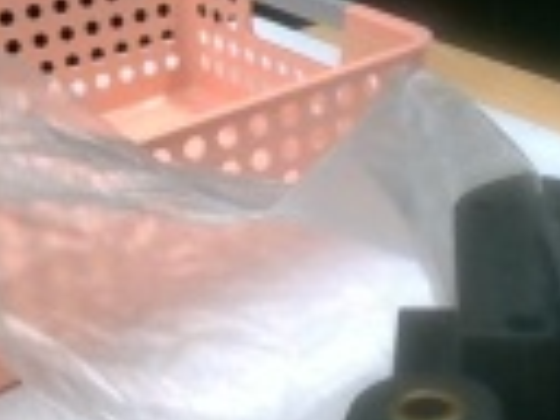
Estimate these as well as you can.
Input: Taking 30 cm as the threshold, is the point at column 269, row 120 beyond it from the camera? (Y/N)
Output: Y
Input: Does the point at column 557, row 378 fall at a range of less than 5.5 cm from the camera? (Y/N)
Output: N
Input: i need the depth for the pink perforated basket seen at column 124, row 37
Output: 56.7 cm
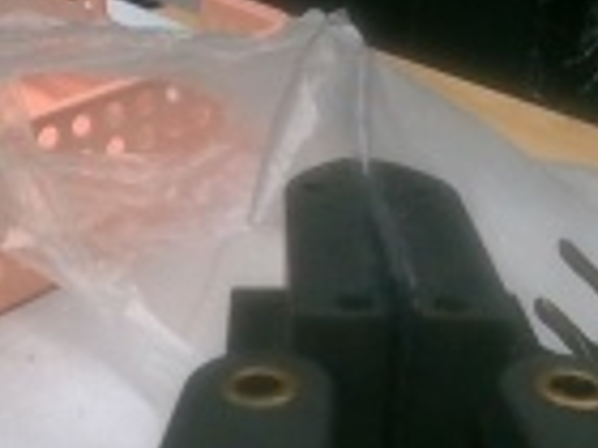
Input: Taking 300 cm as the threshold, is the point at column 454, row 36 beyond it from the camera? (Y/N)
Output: N
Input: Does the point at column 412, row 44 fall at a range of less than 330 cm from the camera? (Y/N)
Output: Y
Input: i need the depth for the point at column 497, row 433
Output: 6.9 cm
